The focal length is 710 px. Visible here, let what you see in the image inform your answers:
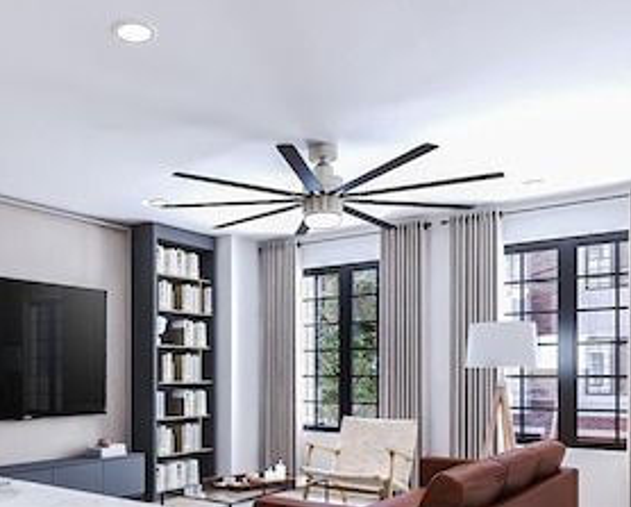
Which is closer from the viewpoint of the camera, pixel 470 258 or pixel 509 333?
pixel 509 333

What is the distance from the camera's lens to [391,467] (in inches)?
210

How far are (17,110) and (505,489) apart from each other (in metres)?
2.99

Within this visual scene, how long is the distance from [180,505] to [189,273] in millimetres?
2381

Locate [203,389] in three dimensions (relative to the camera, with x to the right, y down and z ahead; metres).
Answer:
(-1.13, 1.37, 6.94)

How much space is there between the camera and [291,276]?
7.14 meters

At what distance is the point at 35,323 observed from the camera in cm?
532

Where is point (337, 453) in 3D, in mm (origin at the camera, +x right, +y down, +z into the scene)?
(161, 1608, 5634)

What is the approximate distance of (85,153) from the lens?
4.32 meters

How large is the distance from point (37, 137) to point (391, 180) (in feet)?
8.10

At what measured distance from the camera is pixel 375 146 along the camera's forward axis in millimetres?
4456

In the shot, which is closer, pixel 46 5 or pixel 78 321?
pixel 46 5

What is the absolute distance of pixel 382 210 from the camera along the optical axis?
6.33 meters

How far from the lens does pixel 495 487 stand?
302cm

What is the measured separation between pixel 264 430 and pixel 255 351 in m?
0.82

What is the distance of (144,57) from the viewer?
122 inches

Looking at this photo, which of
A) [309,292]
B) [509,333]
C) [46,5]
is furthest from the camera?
[309,292]

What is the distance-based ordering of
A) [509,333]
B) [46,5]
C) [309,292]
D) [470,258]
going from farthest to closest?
1. [309,292]
2. [470,258]
3. [509,333]
4. [46,5]

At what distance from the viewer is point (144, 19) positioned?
109 inches

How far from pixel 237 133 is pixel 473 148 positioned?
1.47 metres

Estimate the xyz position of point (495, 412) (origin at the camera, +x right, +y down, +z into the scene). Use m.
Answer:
(1.33, 1.21, 5.49)

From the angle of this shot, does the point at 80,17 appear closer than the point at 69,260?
Yes

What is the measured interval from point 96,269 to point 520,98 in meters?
3.83
